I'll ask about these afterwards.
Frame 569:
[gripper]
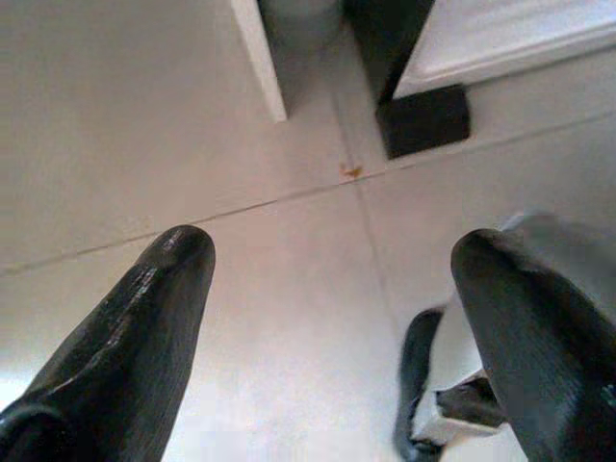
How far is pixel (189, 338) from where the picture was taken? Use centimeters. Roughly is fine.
Approximately 8 centimetres
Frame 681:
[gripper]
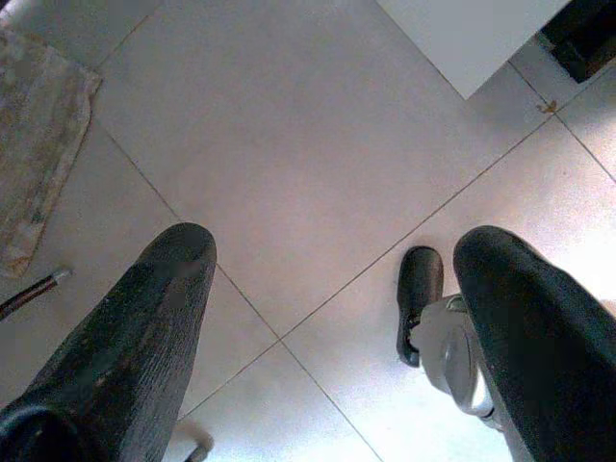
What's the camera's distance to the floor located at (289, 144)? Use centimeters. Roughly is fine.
Approximately 63 centimetres
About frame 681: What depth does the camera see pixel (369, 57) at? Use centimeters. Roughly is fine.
Approximately 61 centimetres
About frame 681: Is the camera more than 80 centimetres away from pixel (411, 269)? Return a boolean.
False
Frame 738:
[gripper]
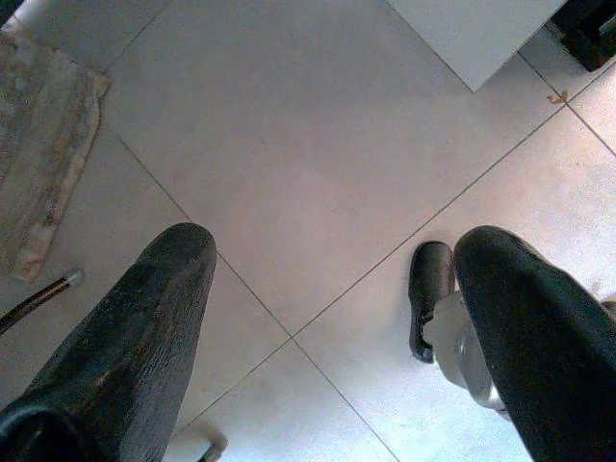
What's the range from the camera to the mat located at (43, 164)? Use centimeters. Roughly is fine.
Approximately 68 centimetres
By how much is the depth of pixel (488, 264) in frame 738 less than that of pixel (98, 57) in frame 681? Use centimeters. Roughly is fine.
59 centimetres
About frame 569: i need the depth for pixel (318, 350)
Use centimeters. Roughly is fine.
Approximately 52 centimetres
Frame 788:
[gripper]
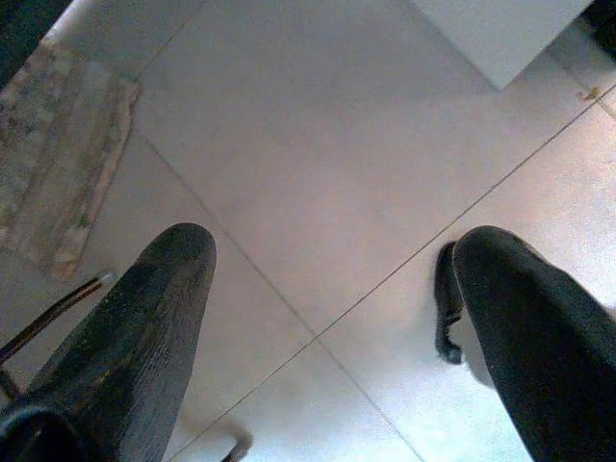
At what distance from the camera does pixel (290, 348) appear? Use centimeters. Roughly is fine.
Approximately 65 centimetres
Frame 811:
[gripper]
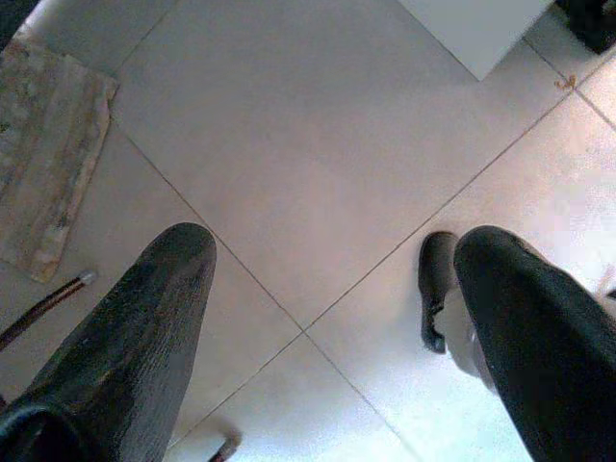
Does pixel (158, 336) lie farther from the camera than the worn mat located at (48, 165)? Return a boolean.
False
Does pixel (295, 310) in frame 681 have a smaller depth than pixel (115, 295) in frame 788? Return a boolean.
False
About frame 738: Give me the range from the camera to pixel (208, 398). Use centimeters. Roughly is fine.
Approximately 66 centimetres
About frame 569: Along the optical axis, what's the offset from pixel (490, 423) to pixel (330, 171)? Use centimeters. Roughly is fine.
Approximately 21 centimetres
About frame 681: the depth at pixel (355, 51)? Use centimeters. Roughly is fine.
Approximately 61 centimetres
